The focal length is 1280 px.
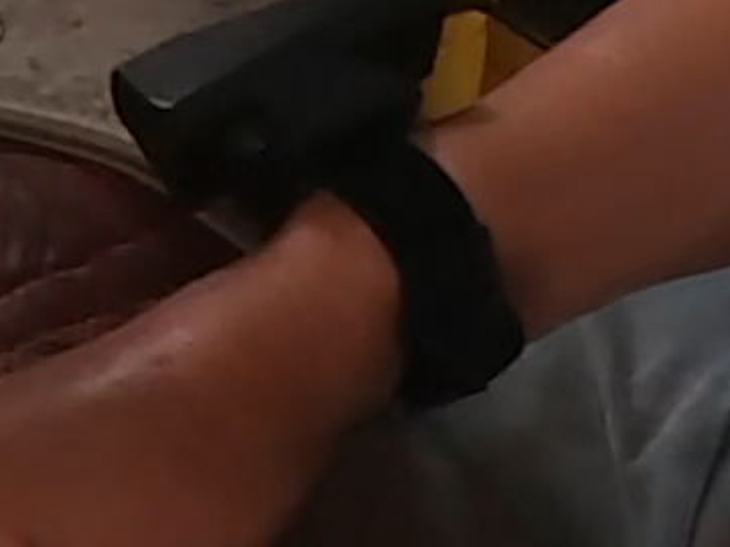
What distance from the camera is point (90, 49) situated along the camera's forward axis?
43.1 cm

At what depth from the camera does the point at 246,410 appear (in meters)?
0.24

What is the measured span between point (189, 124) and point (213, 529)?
0.08m

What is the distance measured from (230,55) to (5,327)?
132mm

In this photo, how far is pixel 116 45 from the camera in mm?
436

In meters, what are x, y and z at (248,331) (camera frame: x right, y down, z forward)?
(-0.022, 0.011, 0.244)

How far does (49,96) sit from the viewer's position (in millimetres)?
410

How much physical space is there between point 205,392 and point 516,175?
0.265ft

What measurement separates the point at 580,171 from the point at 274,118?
0.07 m

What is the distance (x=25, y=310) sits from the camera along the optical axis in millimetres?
366

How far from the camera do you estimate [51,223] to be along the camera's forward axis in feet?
1.27

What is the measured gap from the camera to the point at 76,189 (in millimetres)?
399

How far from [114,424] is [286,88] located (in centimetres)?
7.8

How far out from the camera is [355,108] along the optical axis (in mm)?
270

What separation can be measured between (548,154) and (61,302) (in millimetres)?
162

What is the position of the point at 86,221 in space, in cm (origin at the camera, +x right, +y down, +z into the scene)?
(-8.3, -1.5, 39.2)

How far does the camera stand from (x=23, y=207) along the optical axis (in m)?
0.39

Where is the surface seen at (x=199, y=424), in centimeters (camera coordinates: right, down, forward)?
(-3.0, 2.8, 23.5)
